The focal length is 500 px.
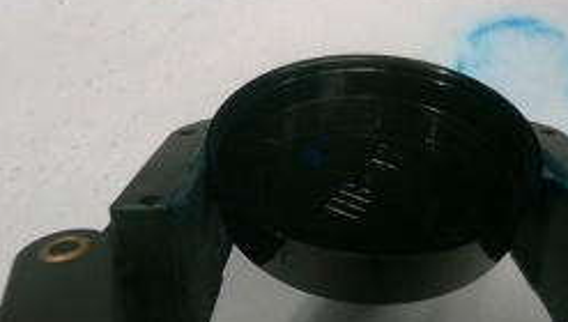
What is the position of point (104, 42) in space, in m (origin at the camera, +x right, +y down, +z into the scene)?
(-0.062, -0.041, 0.185)

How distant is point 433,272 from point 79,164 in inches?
4.80

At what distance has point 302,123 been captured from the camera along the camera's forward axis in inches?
4.14

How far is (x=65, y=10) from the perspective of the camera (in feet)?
0.645

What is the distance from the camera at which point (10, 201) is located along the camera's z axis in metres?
0.156

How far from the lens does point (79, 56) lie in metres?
0.183

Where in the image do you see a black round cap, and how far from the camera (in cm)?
[369,159], 10.1 cm

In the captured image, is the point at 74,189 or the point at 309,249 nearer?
the point at 309,249

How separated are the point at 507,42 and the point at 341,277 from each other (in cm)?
11.9

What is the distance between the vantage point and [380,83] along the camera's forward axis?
0.339ft

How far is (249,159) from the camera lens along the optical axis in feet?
0.326

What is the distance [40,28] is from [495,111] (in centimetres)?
16.6

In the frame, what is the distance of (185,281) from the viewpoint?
75 millimetres

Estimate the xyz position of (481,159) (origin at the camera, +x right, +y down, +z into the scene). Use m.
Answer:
(0.039, 0.000, 0.095)

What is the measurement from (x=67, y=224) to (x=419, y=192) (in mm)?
104

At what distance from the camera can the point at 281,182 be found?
0.100 metres

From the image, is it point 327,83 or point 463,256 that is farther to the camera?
point 327,83

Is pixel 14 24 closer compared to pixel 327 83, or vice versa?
pixel 327 83
